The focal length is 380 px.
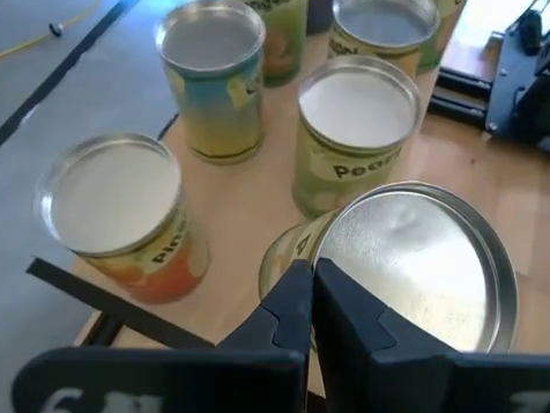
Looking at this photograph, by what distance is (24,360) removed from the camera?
1.14 metres

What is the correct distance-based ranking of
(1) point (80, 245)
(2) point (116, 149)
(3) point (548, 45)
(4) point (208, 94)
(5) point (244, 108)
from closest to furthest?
(1) point (80, 245) → (2) point (116, 149) → (4) point (208, 94) → (5) point (244, 108) → (3) point (548, 45)

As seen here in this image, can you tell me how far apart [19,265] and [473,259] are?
1525 mm

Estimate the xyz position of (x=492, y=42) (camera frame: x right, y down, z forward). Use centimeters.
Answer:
(33.8, -25.5, 57.9)

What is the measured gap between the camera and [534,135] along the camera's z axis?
1.559ft

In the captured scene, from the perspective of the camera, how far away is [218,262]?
0.27 metres

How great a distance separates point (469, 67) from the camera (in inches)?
21.65

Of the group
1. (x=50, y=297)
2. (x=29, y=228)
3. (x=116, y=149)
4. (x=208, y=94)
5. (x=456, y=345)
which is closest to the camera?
(x=456, y=345)

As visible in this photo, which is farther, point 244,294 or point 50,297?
point 50,297

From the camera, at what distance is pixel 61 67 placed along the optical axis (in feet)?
5.72

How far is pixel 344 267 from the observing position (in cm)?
11.8

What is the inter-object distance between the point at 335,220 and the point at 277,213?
171 millimetres

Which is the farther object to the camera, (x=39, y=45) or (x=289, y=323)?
(x=39, y=45)

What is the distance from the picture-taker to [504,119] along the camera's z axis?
485 mm

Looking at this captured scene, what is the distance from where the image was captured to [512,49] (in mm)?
548

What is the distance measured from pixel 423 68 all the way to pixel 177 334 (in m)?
0.31

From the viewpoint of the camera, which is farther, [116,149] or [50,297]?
[50,297]

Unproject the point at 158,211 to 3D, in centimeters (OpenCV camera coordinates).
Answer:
(-5.6, 0.2, 17.9)

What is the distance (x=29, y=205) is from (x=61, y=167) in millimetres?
1472

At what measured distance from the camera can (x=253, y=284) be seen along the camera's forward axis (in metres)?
0.26

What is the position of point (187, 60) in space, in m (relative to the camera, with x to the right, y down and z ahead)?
(-0.053, -0.089, 0.228)

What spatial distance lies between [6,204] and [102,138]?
152.6 cm

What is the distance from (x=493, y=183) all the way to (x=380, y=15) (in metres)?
0.31
